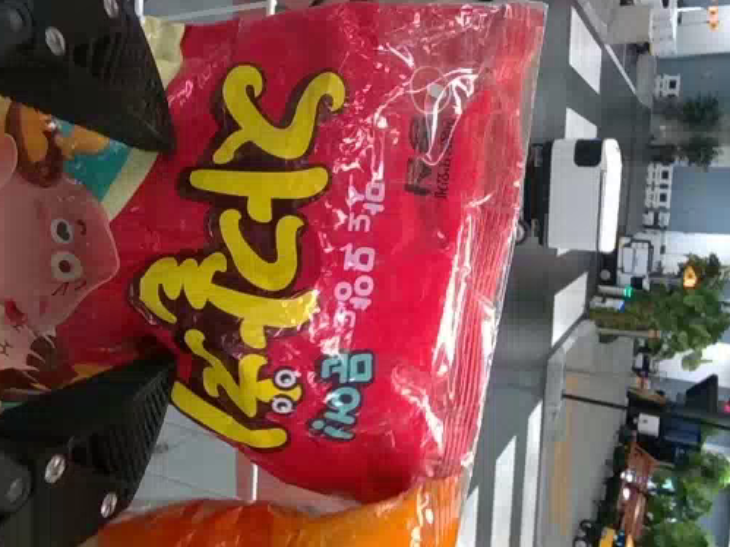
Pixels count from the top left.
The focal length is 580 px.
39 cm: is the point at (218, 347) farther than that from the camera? no
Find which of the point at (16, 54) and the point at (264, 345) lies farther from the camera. the point at (264, 345)
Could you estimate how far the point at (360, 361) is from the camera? 16.3 cm
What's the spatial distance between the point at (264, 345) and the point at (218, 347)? 1.3 cm
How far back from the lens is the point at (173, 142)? 17.0 cm
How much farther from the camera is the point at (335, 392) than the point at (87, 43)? 3.8 cm
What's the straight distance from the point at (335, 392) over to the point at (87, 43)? 10.6 cm
